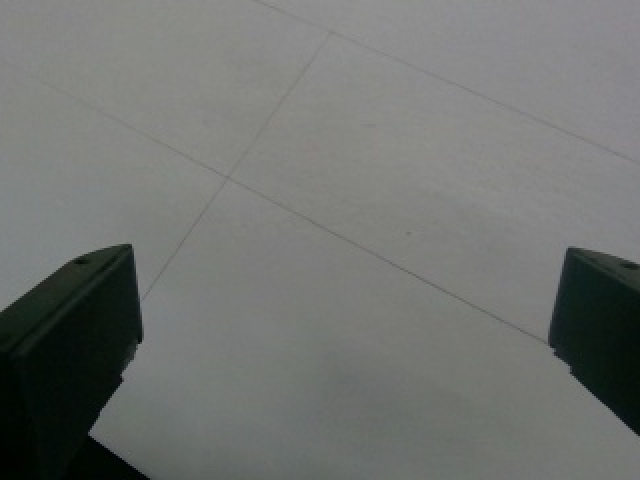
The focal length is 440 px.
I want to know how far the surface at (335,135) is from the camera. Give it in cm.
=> ~19.3 centimeters.
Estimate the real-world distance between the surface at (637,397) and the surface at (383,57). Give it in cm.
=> ~17.6 centimeters.
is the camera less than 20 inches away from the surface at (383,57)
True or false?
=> True.
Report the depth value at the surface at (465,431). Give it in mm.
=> ~153 millimeters.
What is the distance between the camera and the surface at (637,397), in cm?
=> ~7.7 centimeters.
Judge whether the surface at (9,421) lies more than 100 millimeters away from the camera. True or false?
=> False.
